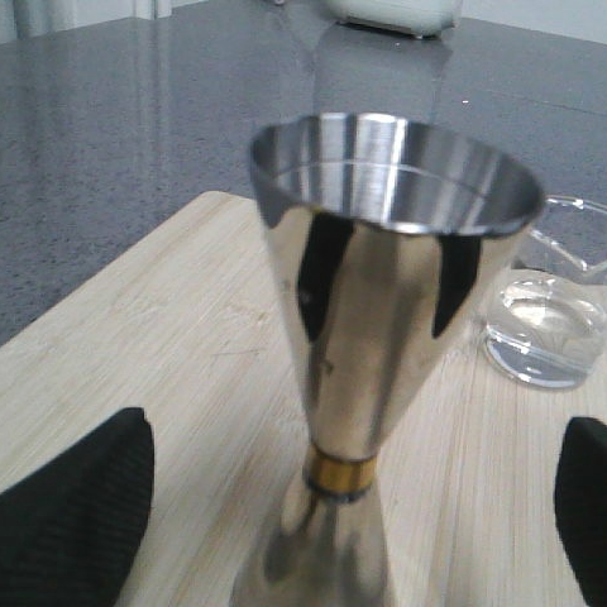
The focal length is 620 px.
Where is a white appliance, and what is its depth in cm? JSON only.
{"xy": [417, 18], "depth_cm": 92.2}
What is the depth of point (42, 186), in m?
0.359
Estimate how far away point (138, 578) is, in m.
0.155
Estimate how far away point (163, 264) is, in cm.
27.5
